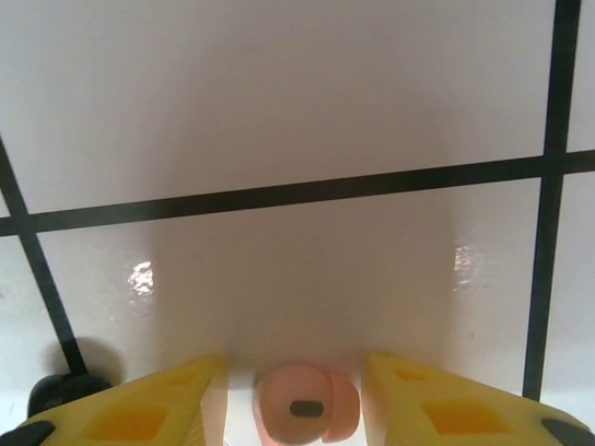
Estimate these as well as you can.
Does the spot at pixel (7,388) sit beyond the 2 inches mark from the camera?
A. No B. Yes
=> B.
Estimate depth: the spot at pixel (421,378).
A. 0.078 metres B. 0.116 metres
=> A.
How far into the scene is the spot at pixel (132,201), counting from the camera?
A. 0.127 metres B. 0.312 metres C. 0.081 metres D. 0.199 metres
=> C.
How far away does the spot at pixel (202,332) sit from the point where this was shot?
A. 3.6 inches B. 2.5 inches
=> A.
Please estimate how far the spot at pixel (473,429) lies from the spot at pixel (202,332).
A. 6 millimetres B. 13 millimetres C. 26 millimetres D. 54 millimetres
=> D.
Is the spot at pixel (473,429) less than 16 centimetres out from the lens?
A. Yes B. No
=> A.
